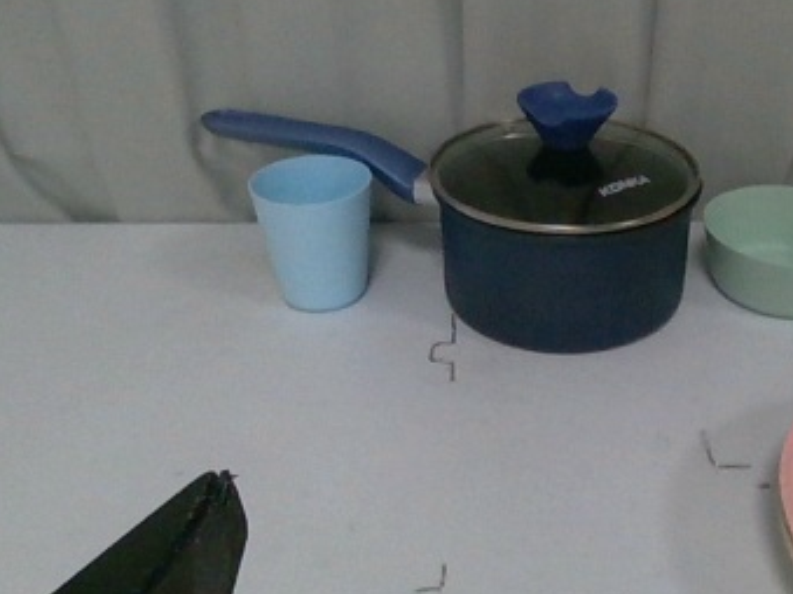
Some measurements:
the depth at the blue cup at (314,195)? ~24 inches.
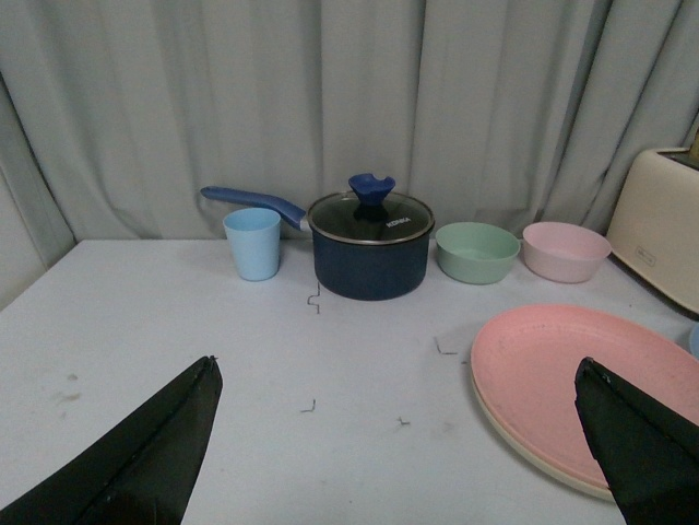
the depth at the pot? ~21 inches.
